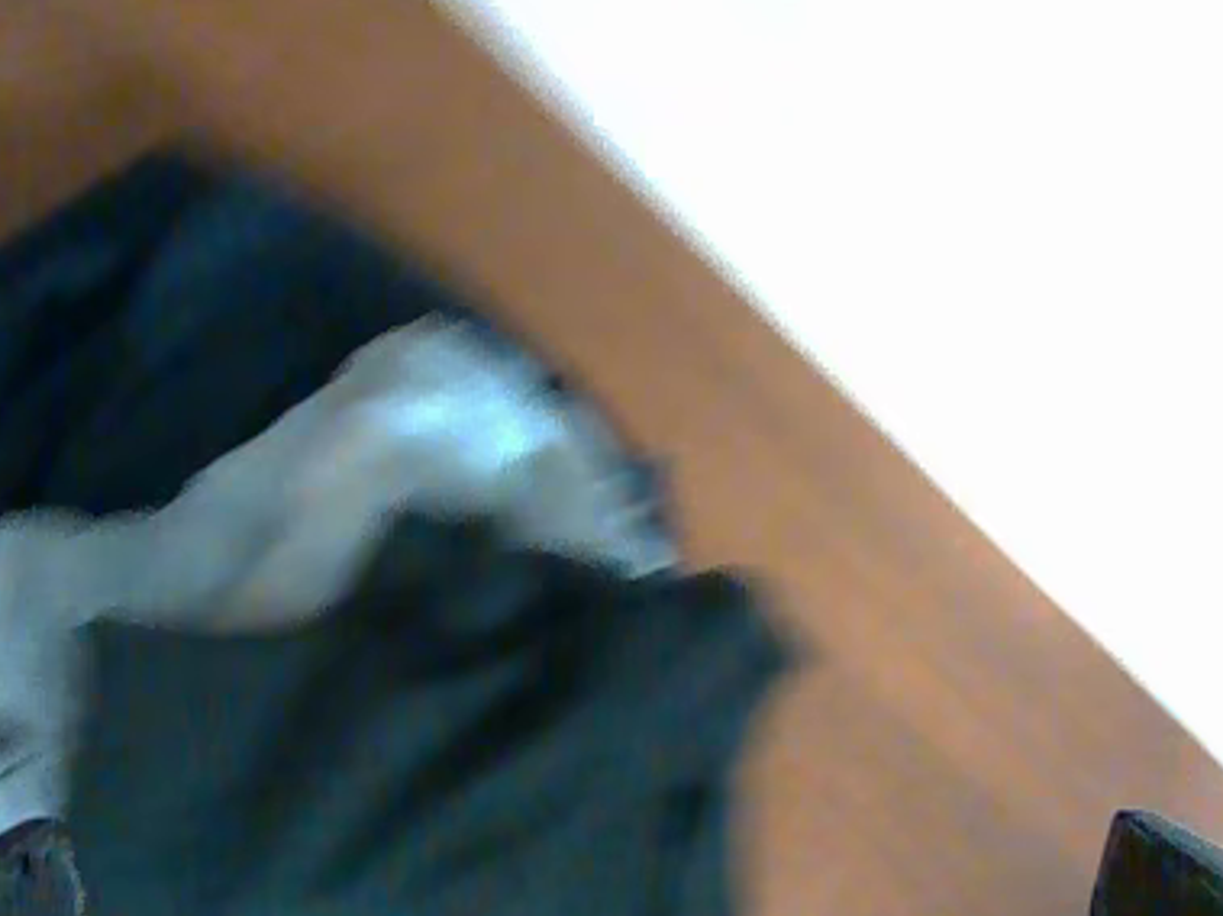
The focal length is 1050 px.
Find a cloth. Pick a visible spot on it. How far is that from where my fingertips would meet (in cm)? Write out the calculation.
Where the fingertips would meet: at (585, 872), depth ~ 9.5 cm
Cloth: at (404, 788), depth ~ 20.9 cm
Ahead = object depth - fingertip depth = 20.9 - 9.5 = 11.4 cm
Right of the fingertips ~ -3.7 cm
Down from the fingertips ~ 2.3 cm
Total distance = sqrt(ahead**2 + right**2 + down**2) = sqrt(11.4**2 + (-3.7)**2 + 2.3**2) = 12.2 cm
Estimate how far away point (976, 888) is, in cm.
53.6
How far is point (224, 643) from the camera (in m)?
0.21
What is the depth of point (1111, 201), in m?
0.46
